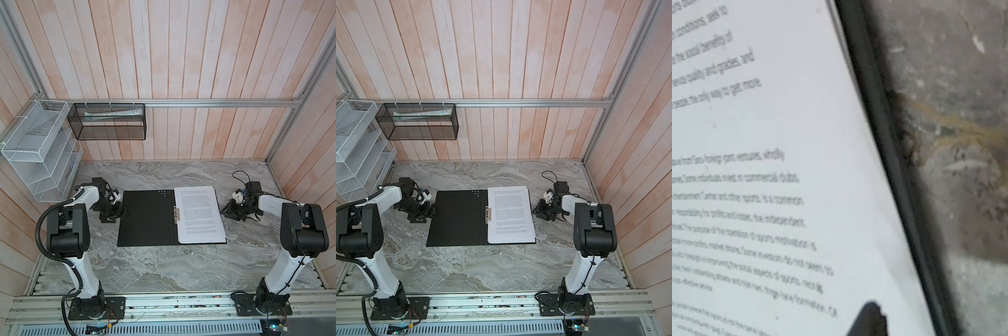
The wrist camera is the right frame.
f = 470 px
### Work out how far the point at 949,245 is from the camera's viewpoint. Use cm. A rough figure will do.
11 centimeters.

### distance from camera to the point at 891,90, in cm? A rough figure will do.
10 centimeters.

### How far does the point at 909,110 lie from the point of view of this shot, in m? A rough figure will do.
0.10 meters.

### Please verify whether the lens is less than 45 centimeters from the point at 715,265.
Yes.

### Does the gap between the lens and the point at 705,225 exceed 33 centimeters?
No.

